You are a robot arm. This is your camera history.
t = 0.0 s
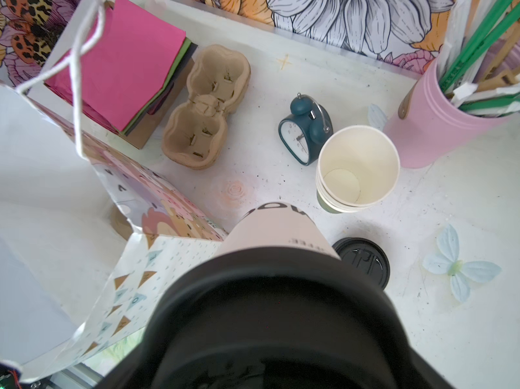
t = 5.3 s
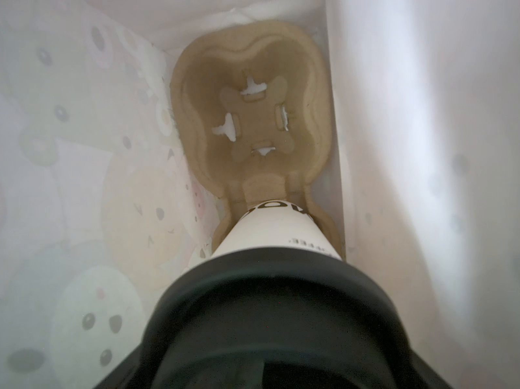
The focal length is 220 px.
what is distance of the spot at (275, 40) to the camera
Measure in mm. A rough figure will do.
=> 127 mm
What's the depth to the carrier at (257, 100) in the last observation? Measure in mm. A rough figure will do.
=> 154 mm
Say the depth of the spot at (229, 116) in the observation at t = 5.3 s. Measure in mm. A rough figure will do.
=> 161 mm
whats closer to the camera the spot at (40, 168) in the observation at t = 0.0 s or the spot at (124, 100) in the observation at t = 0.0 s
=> The spot at (40, 168) in the observation at t = 0.0 s
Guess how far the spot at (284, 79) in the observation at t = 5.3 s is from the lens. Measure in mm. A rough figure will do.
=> 144 mm
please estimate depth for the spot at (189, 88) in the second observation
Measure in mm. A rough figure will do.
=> 141 mm
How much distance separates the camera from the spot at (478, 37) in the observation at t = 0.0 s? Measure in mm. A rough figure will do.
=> 225 mm
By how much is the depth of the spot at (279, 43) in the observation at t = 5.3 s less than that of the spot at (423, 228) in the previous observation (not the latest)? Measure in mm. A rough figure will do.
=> 228 mm
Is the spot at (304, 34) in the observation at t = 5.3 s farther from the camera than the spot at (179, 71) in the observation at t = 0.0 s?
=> No
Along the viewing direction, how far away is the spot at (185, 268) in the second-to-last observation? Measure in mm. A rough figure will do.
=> 237 mm
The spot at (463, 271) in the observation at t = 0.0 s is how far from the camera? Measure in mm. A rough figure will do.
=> 335 mm
